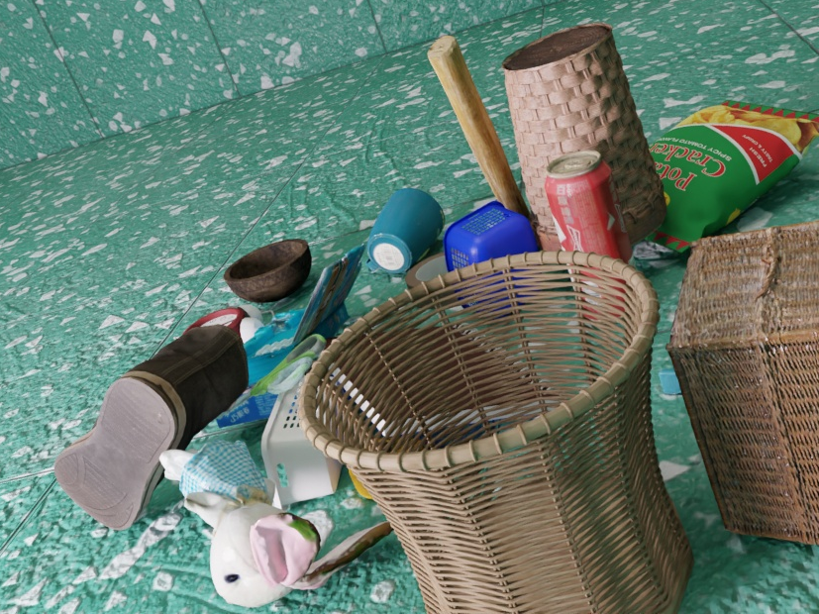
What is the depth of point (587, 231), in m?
0.867
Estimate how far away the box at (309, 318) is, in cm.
100.4
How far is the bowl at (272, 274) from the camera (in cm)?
124.7
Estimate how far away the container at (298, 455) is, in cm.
82.6
